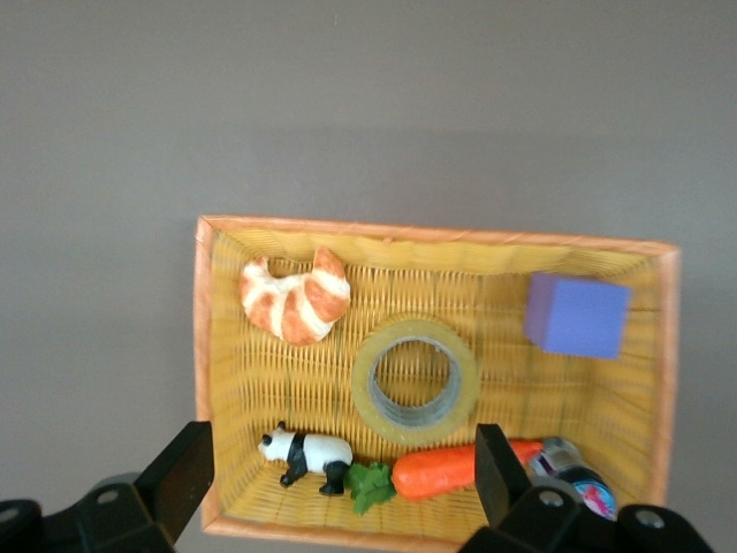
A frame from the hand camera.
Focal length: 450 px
<question>How far off is point (169, 54) from whoever took this picture?
[1] 424 mm
[2] 197 mm
[3] 91 mm</question>
<answer>[1] 424 mm</answer>
<question>Looking at this photo, what's the depth of point (272, 349)?
[1] 268 mm
[2] 727 mm
[3] 441 mm</question>
<answer>[3] 441 mm</answer>
<question>Calculate the distance from point (272, 349) to point (445, 188).
[1] 151 mm
[2] 229 mm</question>
<answer>[2] 229 mm</answer>
<question>What depth does the camera see point (445, 188) at?
[1] 422 mm
[2] 651 mm</question>
<answer>[1] 422 mm</answer>
<question>depth of point (571, 416)
[1] 887 mm
[2] 206 mm
[3] 428 mm</question>
<answer>[3] 428 mm</answer>
<question>In terms of distance to the camera, which is greater: point (589, 531) or point (367, 82)?
[1] point (367, 82)
[2] point (589, 531)</question>
<answer>[1] point (367, 82)</answer>
<question>What distance separates point (440, 300) from the camera?
[1] 911 mm
[2] 429 mm
[3] 1933 mm
[4] 4103 mm</question>
<answer>[2] 429 mm</answer>
